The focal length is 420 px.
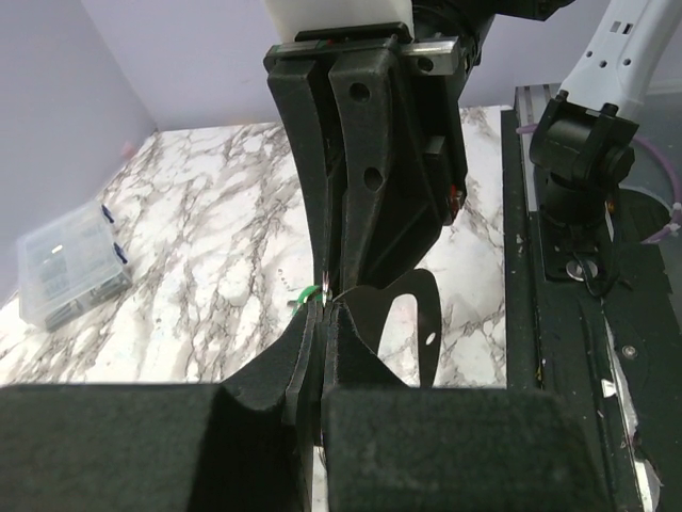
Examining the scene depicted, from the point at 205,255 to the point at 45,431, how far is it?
590 millimetres

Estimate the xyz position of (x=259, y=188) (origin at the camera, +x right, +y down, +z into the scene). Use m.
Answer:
(-0.138, -0.118, 0.675)

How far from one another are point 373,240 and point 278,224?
0.437 metres

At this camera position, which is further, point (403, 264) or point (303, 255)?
point (303, 255)

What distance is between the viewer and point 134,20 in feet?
2.453

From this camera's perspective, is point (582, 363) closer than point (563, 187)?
Yes

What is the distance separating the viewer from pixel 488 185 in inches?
22.33

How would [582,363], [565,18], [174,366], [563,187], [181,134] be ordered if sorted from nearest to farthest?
[582,363] < [563,187] < [174,366] < [565,18] < [181,134]

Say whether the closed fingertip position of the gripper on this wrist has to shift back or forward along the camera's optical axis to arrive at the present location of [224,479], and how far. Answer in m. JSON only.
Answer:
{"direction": "back", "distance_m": 0.111}

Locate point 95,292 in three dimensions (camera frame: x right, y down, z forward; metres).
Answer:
(-0.336, 0.042, 0.559)

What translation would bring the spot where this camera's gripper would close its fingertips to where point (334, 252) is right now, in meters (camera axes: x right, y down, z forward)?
(0.002, -0.023, 0.036)

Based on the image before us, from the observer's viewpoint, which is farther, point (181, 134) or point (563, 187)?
point (181, 134)

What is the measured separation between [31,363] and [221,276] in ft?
0.861

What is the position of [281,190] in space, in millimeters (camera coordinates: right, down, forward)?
(-99, -111, 658)

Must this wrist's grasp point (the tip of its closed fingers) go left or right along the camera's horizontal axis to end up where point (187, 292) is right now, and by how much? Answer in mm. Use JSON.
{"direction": "left", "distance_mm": 202}

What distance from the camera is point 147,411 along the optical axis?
1.29 inches

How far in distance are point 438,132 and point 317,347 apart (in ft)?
0.395

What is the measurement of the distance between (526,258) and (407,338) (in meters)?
0.170

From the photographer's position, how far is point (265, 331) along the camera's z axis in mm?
484

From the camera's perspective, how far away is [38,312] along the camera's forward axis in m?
0.537

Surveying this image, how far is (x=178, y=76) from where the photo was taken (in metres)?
0.816

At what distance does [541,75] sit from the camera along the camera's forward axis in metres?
0.673

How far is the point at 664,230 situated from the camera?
452 mm

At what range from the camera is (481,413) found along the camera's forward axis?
33 millimetres

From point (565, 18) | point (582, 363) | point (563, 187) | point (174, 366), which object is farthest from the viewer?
point (565, 18)

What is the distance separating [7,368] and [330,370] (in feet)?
2.065

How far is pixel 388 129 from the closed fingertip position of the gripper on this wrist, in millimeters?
71
